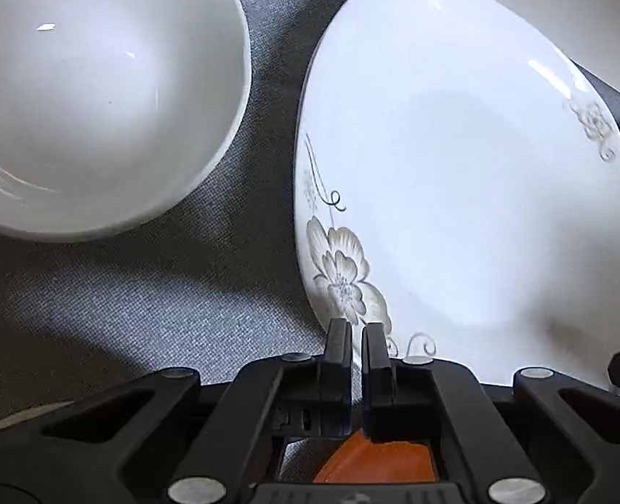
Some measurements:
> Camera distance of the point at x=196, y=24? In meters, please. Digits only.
0.175
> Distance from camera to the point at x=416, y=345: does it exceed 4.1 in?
Yes
